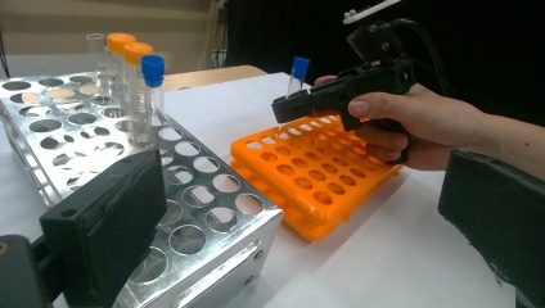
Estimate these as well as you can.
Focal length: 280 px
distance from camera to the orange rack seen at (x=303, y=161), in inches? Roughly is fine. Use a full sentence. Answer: The orange rack seen at (x=303, y=161) sits 11 in from the camera.
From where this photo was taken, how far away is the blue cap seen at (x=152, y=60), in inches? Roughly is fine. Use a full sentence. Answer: The distance between the lens and the blue cap seen at (x=152, y=60) is 8 in.
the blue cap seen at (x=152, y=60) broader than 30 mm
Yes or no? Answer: No.
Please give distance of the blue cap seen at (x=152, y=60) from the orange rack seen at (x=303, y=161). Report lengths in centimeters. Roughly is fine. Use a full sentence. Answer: The blue cap seen at (x=152, y=60) and the orange rack seen at (x=303, y=161) sit about 16 cm from each other.
